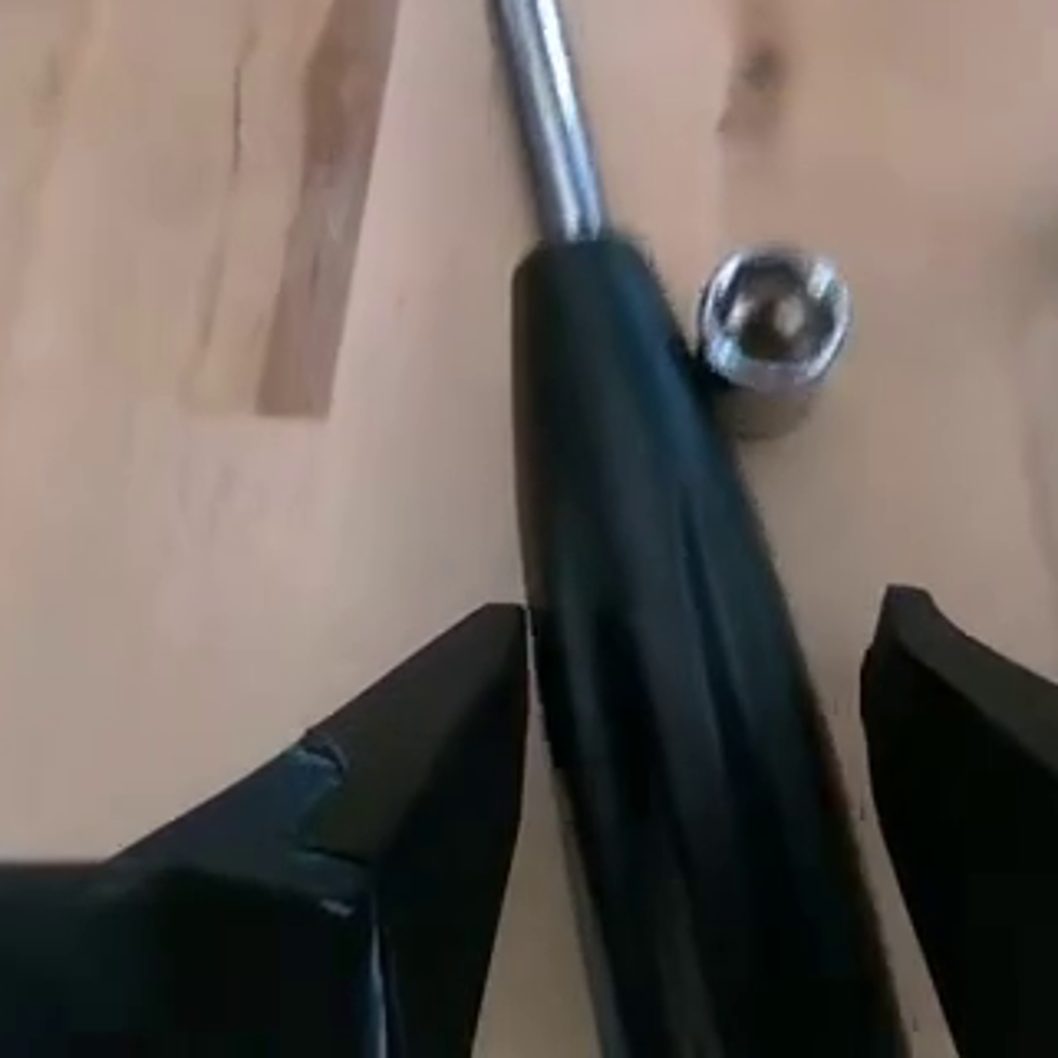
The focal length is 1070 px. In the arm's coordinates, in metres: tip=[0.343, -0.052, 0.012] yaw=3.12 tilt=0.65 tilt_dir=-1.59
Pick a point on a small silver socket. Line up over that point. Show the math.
Small silver socket: pixel (769, 318)
Spot straight below the gripper: (704, 661)
Gap right in the picture ≈ 0.008 m
Gap up in the picture ≈ 0.037 m
Picture right, in the arm's axes = (cos(yaw), sin(yaw)) = (cos(3.12), sin(3.12)) = (-1.000, 0.022)
Picture up, in the arm's axes = (-sin(yaw), cos(yaw)) = (-0.022, -1.000)
Move = gap right × picture right + gap up × picture up = 0.008 × (-1.000, 0.022) + 0.037 × (-0.022, -1.000) = (-0.009, -0.037) m
New position = tip + move = (0.343, -0.052) + (-0.009, -0.037) = (0.334, -0.089) m
Distance to move = √((-0.009)² + (-0.037)²) = 0.038 m
Already lined up (within 0.02 m)? 0.038 ≥ 0.02, so no
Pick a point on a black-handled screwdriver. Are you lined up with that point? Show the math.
Black-handled screwdriver: pixel (664, 700)
Spot straight below the gripper: (704, 661)
Gap right in the picture ≈ -0.005 m
Gap up in the picture ≈ -0.004 m
Picture right, in the arm's axes = (cos(yaw), sin(yaw)) = (cos(3.12), sin(3.12)) = (-1.000, 0.022)
Picture up, in the arm's axes = (-sin(yaw), cos(yaw)) = (-0.022, -1.000)
Move = gap right × picture right + gap up × picture up = -0.005 × (-1.000, 0.022) + (-0.004) × (-0.022, -1.000) = (0.005, 0.004) m
New position = tip + move = (0.343, -0.052) + (0.005, 0.004) = (0.348, -0.048) m
Distance to move = √(0.005² + 0.004²) = 0.006 m
Lined up (within 0.02 m)? 0.006 < 0.02, so yes
